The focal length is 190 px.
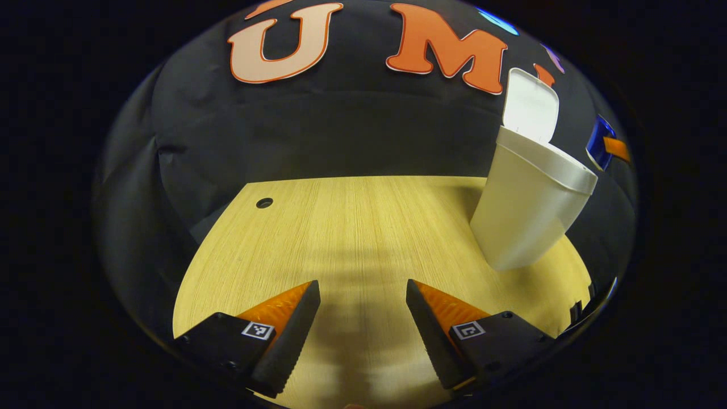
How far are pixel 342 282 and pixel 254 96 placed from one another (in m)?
0.492

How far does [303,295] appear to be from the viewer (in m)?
0.112

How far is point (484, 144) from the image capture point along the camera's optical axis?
0.437 metres

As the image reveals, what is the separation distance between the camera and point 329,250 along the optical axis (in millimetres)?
303

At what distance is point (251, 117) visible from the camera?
33.6 centimetres

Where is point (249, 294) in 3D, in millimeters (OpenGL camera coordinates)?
(-186, -163, -217)

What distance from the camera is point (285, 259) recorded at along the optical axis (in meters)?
0.284

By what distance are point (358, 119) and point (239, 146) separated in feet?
1.100

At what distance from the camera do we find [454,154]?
1.525ft

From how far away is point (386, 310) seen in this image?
0.212 metres

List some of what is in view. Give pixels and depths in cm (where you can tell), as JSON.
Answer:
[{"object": "bin", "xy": [525, 210]}, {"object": "can", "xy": [599, 145]}, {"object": "wooden desktop", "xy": [363, 227], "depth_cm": 34.8}]

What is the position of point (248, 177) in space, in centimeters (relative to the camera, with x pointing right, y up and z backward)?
(-35.2, 10.2, -46.7)

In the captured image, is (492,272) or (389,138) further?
(389,138)

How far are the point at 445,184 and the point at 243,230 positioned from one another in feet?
1.775

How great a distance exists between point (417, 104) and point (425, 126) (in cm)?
7.2

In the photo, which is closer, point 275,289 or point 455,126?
point 275,289

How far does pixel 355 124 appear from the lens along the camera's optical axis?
392 millimetres

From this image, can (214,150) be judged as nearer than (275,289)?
No
